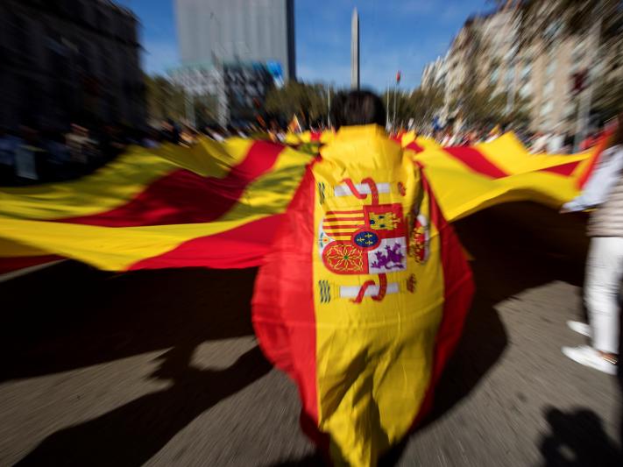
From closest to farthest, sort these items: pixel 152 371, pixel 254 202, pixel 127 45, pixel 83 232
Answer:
1. pixel 83 232
2. pixel 152 371
3. pixel 254 202
4. pixel 127 45

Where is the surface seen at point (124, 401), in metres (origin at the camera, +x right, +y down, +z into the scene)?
(-1.09, 0.99, 2.26)

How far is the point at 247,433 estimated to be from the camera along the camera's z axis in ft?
6.45

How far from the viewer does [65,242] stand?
1.93 m

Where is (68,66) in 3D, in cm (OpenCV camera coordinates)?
(-1455, -1004, 2322)

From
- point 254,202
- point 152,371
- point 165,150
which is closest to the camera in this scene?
point 152,371

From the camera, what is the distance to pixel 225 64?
70.1 meters

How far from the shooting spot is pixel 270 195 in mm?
3746

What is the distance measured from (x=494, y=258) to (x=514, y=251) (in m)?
0.25

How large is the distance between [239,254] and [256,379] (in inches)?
36.0

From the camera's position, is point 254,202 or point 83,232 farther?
point 254,202

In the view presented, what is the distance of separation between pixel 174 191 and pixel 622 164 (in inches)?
125

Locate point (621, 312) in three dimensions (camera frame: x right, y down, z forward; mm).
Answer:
(2614, 664, 3124)

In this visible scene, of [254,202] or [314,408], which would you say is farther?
[254,202]

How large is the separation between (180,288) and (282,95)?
167 ft

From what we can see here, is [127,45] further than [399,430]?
Yes

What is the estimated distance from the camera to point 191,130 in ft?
42.5

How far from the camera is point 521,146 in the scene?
4.62 m

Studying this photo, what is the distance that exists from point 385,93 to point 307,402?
145ft

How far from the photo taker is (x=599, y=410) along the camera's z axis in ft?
6.69

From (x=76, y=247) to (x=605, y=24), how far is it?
10.7 metres

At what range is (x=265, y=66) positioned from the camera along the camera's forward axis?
75.1 m

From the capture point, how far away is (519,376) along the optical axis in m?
2.37
